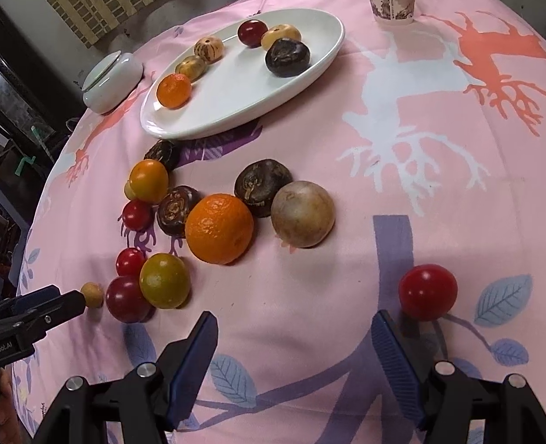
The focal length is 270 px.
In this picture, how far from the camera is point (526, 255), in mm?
The camera is 111 mm from point (526, 255).
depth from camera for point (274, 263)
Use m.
Roughly 0.179 m from the viewpoint.
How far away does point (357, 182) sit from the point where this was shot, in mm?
180 mm from the camera.
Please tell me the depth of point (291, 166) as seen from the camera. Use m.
Close to 0.208 m.
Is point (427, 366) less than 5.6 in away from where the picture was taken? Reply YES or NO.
YES
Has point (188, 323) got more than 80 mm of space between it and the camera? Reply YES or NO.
YES
